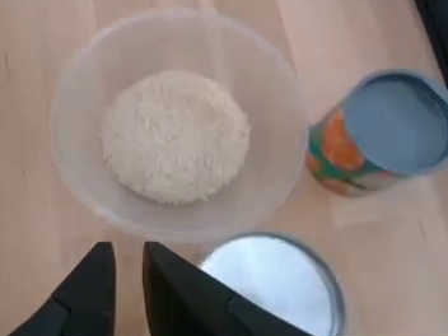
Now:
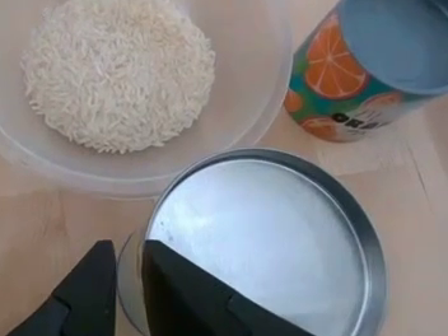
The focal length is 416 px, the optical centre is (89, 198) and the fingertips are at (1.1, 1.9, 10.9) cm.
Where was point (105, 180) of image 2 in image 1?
[163, 225]
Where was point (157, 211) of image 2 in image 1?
[205, 258]
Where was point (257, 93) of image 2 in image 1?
[284, 159]
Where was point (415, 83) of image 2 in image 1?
[402, 166]
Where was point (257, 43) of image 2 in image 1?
[283, 124]
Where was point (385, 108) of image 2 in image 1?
[381, 180]
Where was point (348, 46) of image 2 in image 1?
[350, 136]
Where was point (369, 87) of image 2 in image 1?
[366, 166]
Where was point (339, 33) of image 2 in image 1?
[343, 125]
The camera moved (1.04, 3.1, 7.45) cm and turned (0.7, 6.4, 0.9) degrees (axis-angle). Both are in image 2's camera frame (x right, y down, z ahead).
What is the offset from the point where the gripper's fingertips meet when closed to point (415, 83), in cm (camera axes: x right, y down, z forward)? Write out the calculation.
Same point in image 1: (402, 166)
Lens distortion: small
With the camera's turn undone = (402, 166) rotated by (-0.7, -6.4, -0.9) degrees = (334, 169)
Disparity in y = 169 − 83 = 86 px
Pixels from centre = 169 − 198 = -29 px
Depth = (focal length × move down − pixels from centre × move ahead) ÷ disparity = (416 × 3.1 − (-29) × 7.45) ÷ 86 = (1289.6 − (-216.05)) ÷ 86 = 1505.65 ÷ 86 = 17.5 cm
Right of the camera ≈ 13.9 cm
Down from the camera ≈ -4.9 cm
From the fingertips = (right, down, depth) − fingertips = (13.9, -4.9, 17.5) − (1.1, 1.9, 10.9) = (12.8, -6.8, 6.6) cm
Between the fingers? no
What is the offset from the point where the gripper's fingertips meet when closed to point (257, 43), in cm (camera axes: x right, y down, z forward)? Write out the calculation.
Same point in image 1: (283, 124)
Lens distortion: small
With the camera's turn undone = (283, 124) rotated by (-0.7, -6.4, -0.9) degrees = (228, 130)
Disparity in y = 130 − 43 = 87 px
Pixels from centre = 130 − 198 = -68 px
Depth = (focal length × move down − pixels from centre × move ahead) ÷ disparity = (416 × 3.1 − (-68) × 7.45) ÷ 87 = (1289.6 − (-506.6)) ÷ 87 = 1796.2 ÷ 87 = 20.6 cm
Right of the camera = (x − centre x) × depth ÷ focal length = (257 − 89) × 20.6 ÷ 416 = 8.3 cm
Down from the camera = (y − centre y) × depth ÷ focal length = (43 − 198) × 20.6 ÷ 416 = -7.7 cm
From the fingertips = (right, down, depth) − fingertips = (8.3, -7.7, 20.6) − (1.1, 1.9, 10.9) = (7.2, -9.6, 9.7) cm
Between the fingers? no
